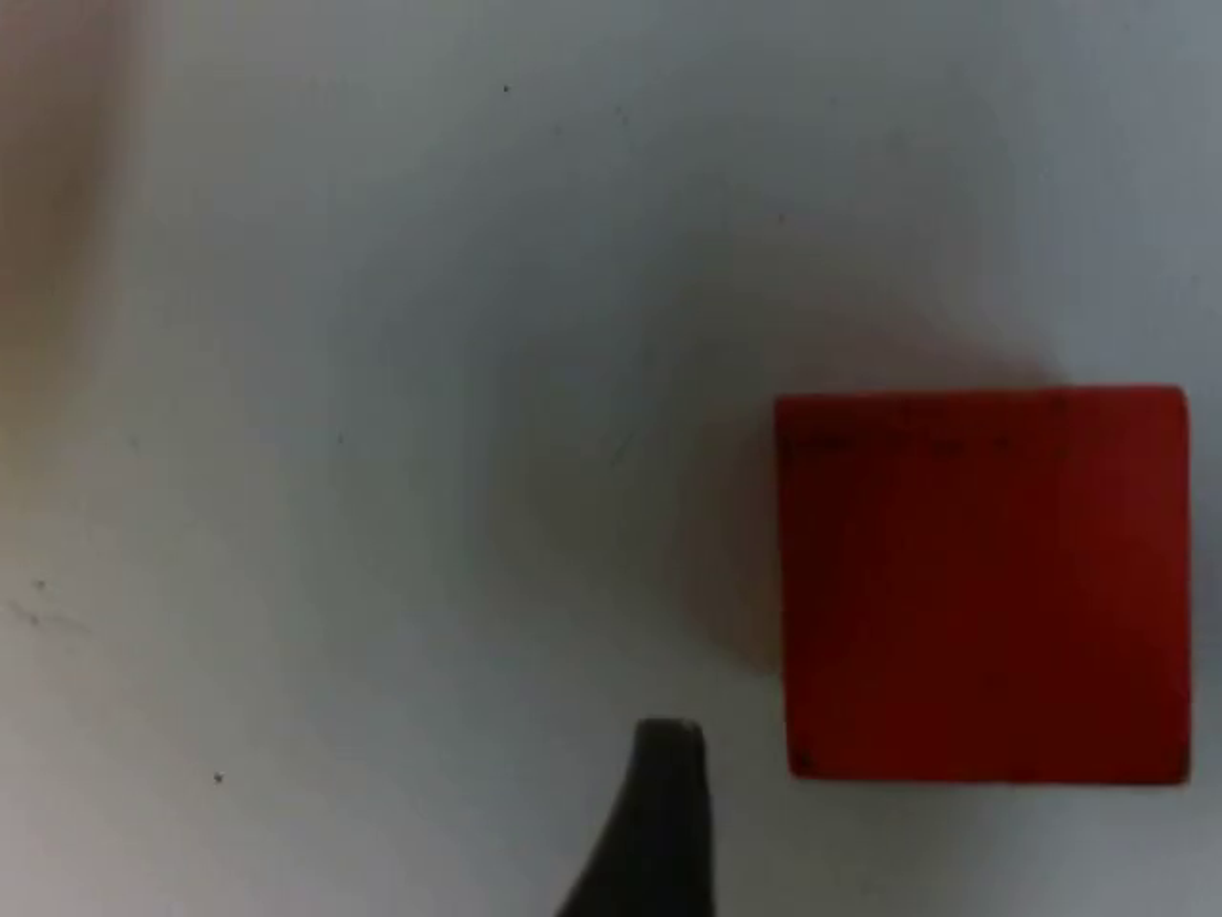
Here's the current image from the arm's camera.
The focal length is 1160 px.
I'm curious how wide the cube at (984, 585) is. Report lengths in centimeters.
I'd say 4.9 centimeters.
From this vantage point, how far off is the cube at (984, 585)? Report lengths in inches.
The depth is 5.7 inches.
